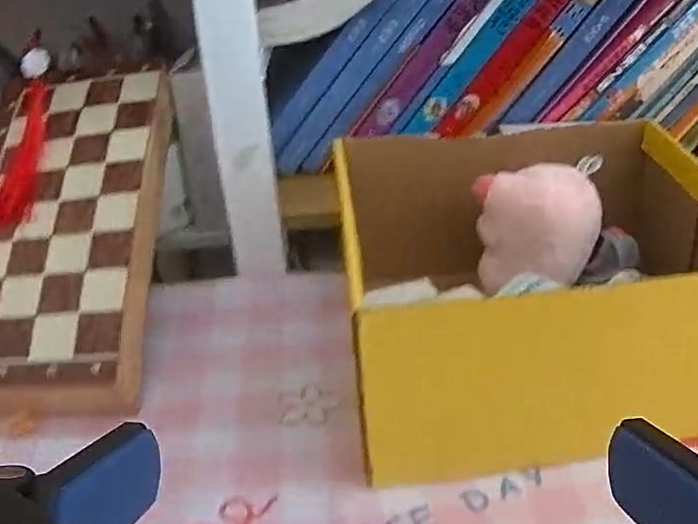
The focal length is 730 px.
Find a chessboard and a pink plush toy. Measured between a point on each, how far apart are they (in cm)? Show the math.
Chessboard: pixel (41, 325), depth ≈ 41.5 cm
Pink plush toy: pixel (538, 224), depth ≈ 44.6 cm
Difference in the image plane ≈ 31.5 cm
Depth difference = 44.6 - 41.5 = 3.1 cm
Total distance = √(difference in the image plane² + depth difference²) = √(31.5² + 3.1²) = 31.7 cm
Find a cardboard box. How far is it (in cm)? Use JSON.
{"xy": [500, 382], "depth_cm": 34.2}
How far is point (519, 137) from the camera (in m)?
0.505
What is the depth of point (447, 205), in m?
0.525
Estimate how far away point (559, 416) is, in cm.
35.9
